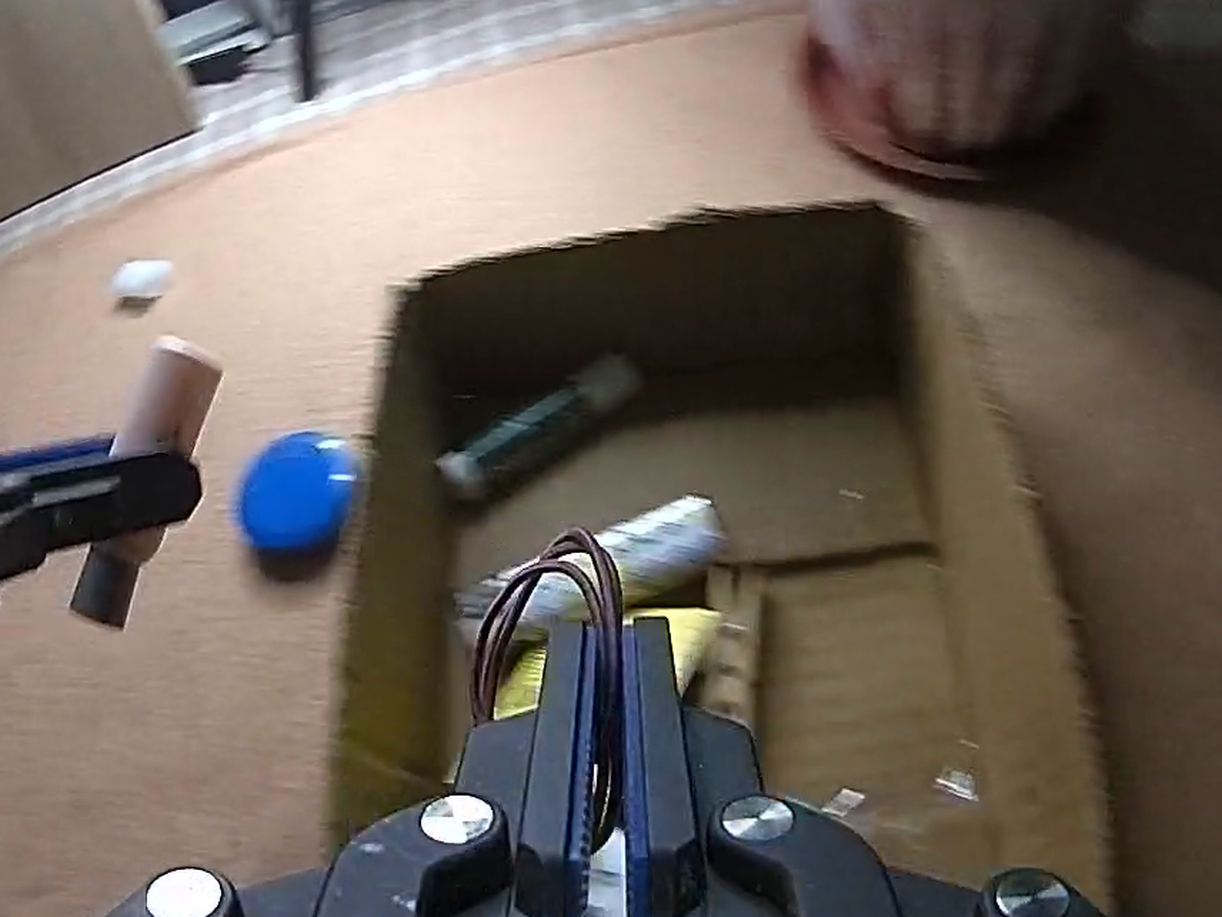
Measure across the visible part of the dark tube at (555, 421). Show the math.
Real span ≈ 7.2 cm
Edges: (450, 491), (635, 368)
Span in pixels = sqrt((635 - 450)^2 + (491 - 368)^2) = 222 px
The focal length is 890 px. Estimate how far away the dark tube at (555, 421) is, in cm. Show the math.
Distance from the camera = focal length * real span / span in pixels = 890 * 7.2 / 222 = 28.9 cm
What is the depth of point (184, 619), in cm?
28.9
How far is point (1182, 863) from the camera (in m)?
0.185
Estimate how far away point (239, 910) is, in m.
0.066
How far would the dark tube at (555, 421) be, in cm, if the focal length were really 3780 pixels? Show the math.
Distance from the camera = focal length * real span / span in pixels = 3780 * 7.2 / 222 = 122.6 cm
